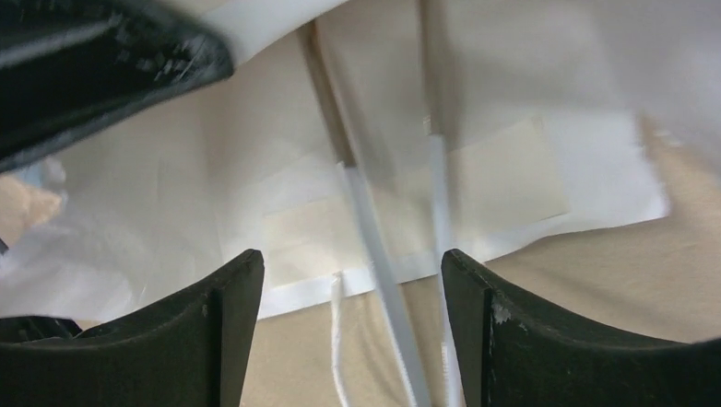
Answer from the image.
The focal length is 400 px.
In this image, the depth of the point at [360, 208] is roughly 21cm.
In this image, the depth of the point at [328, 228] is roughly 22cm.
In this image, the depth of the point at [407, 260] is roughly 20cm.
